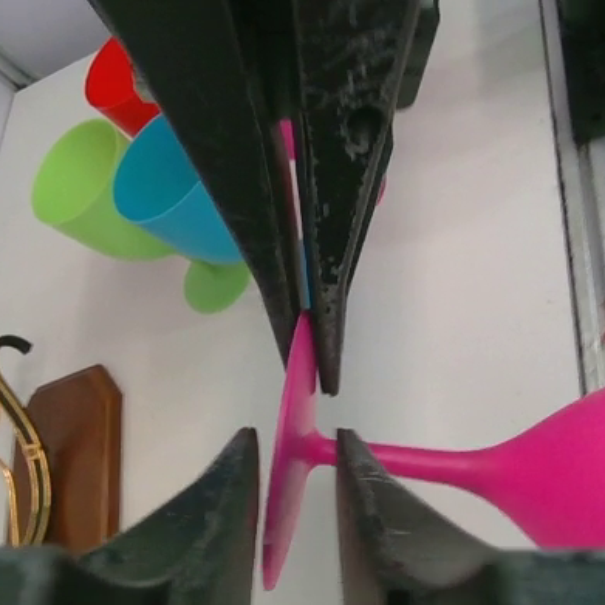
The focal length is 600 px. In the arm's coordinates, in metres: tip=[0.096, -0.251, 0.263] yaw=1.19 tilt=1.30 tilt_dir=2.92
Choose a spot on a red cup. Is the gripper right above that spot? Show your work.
Red cup: at (109, 88)
Where the gripper would land: (296, 442)
Gap right in the picture: about -0.215 m
Gap up in the picture: about 0.318 m
Picture right, in the arm's axes = (cos(yaw), sin(yaw)) = (cos(1.19), sin(1.19)) = (0.372, 0.928)
Picture up, in the arm's axes = (-sin(yaw), cos(yaw)) = (-0.928, 0.372)
Move = gap right * picture right + gap up * picture up = -0.215 * (0.372, 0.928) + 0.318 * (-0.928, 0.372) = (-0.375, -0.081) m
Target = tip + move = (0.096, -0.251) + (-0.375, -0.081) = (-0.279, -0.332) m
Length of the move = sqrt((-0.375)^2 + (-0.081)^2) = 0.384 m
Lined up (within 0.02 m)? 0.384 >= 0.02, so no
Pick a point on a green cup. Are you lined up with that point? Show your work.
Green cup: at (75, 180)
Where the gripper would land: (296, 442)
Gap right in the picture: about -0.248 m
Gap up in the picture: about 0.254 m
Picture right, in the arm's axes = (cos(yaw), sin(yaw)) = (cos(1.19), sin(1.19)) = (0.372, 0.928)
Picture up, in the arm's axes = (-sin(yaw), cos(yaw)) = (-0.928, 0.372)
Move = gap right * picture right + gap up * picture up = -0.248 * (0.372, 0.928) + 0.254 * (-0.928, 0.372) = (-0.328, -0.136) m
Target = tip + move = (0.096, -0.251) + (-0.328, -0.136) = (-0.232, -0.387) m
Length of the move = sqrt((-0.328)^2 + (-0.136)^2) = 0.355 m
Lined up (within 0.02 m)? 0.355 >= 0.02, so no
